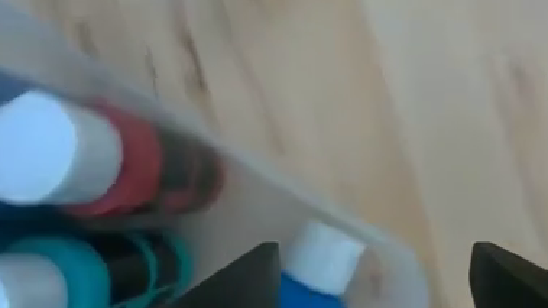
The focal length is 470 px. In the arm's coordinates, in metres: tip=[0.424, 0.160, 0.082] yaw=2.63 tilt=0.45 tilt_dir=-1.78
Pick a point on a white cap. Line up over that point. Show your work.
White cap: at (46, 146)
Spot straight below the gripper: (397, 241)
Gap right in the picture ≈ -0.077 m
Gap up in the picture ≈ 0.028 m
Picture right, in the arm's axes = (cos(yaw), sin(yaw)) = (cos(2.63), sin(2.63)) = (-0.872, 0.490)
Picture up, in the arm's axes = (-sin(yaw), cos(yaw)) = (-0.490, -0.872)
Move = gap right × picture right + gap up × picture up = -0.077 × (-0.872, 0.490) + 0.028 × (-0.490, -0.872) = (0.053, -0.062) m
Goal = tip + move = (0.424, 0.160) + (0.053, -0.062) = (0.477, 0.098) m
Length of the move = √(0.053² + (-0.062)²) = 0.082 m
Lined up to begin with (within 0.02 m)? 0.082 ≥ 0.02, so no
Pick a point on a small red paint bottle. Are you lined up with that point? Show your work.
Small red paint bottle: at (83, 159)
Spot straight below the gripper: (397, 241)
Gap right in the picture ≈ -0.072 m
Gap up in the picture ≈ 0.025 m
Picture right, in the arm's axes = (cos(yaw), sin(yaw)) = (cos(2.63), sin(2.63)) = (-0.872, 0.490)
Picture up, in the arm's axes = (-sin(yaw), cos(yaw)) = (-0.490, -0.872)
Move = gap right × picture right + gap up × picture up = -0.072 × (-0.872, 0.490) + 0.025 × (-0.490, -0.872) = (0.051, -0.057) m
Goal = tip + move = (0.424, 0.160) + (0.051, -0.057) = (0.475, 0.103) m
Length of the move = √(0.051² + (-0.057)²) = 0.076 m
Lined up (within 0.02 m)? 0.076 ≥ 0.02, so no
